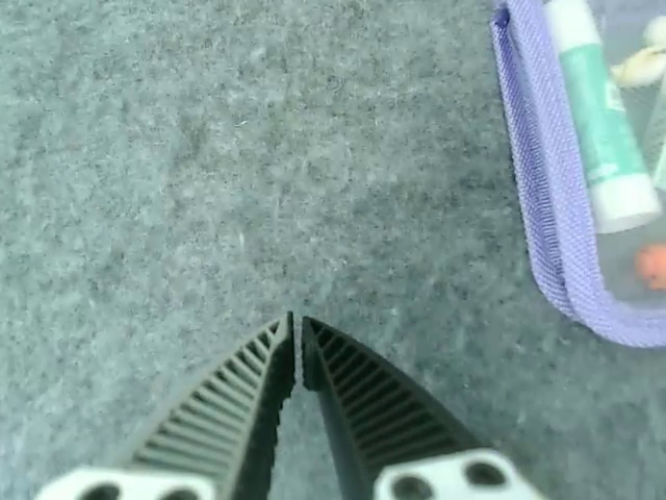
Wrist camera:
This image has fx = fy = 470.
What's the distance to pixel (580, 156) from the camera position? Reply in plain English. Looks like 14.8 centimetres.
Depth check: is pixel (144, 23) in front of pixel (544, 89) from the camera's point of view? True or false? false
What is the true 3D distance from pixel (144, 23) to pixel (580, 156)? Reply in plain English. My estimate is 17.1 centimetres.
